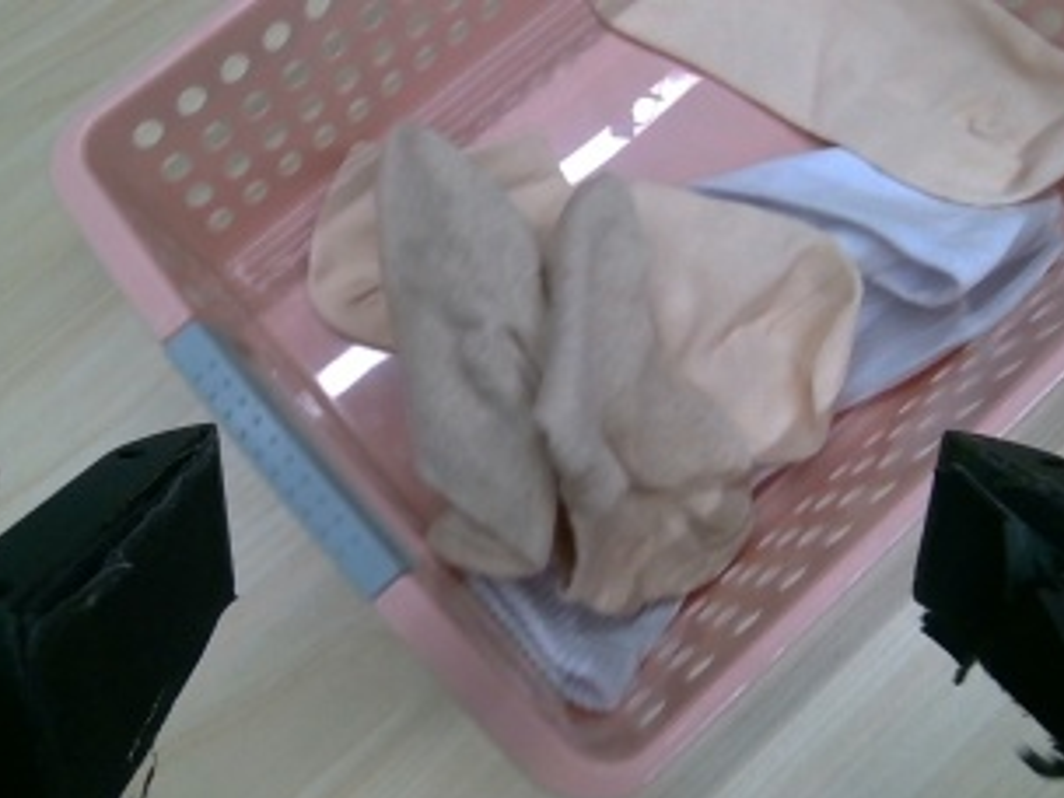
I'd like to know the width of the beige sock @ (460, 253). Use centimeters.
3.9 centimeters

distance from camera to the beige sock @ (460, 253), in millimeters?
213 millimeters

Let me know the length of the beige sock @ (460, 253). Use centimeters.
12.1 centimeters

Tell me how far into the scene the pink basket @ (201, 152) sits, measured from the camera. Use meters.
0.226 meters

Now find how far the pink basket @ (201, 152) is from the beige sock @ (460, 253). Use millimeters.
86 millimeters

